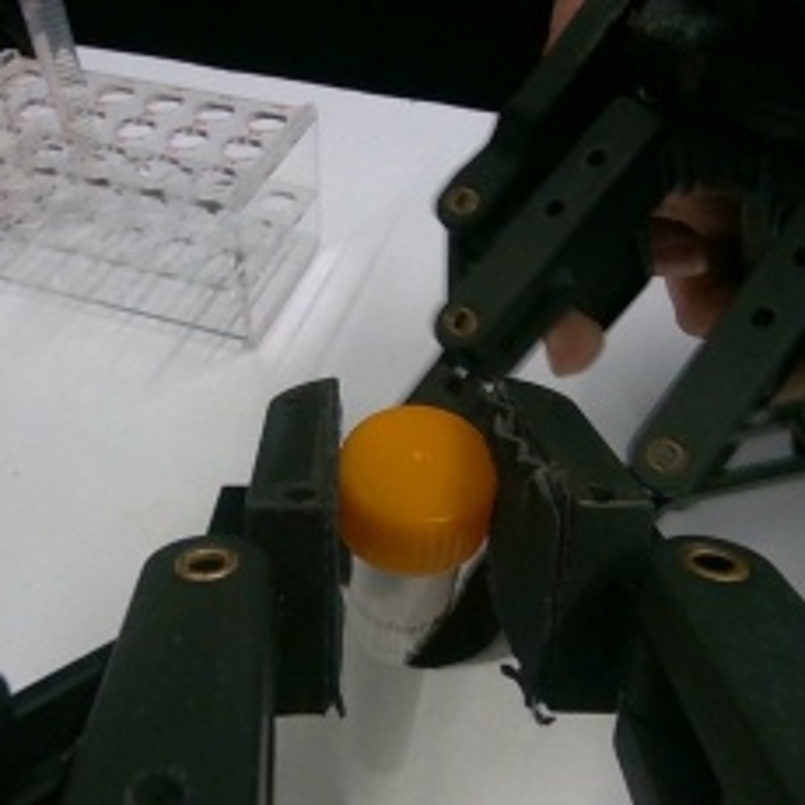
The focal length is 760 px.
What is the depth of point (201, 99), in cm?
32.8
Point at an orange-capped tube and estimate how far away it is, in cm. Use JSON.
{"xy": [418, 477], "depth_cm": 8.6}
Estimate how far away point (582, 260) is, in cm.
13.9
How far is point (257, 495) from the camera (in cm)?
7.7
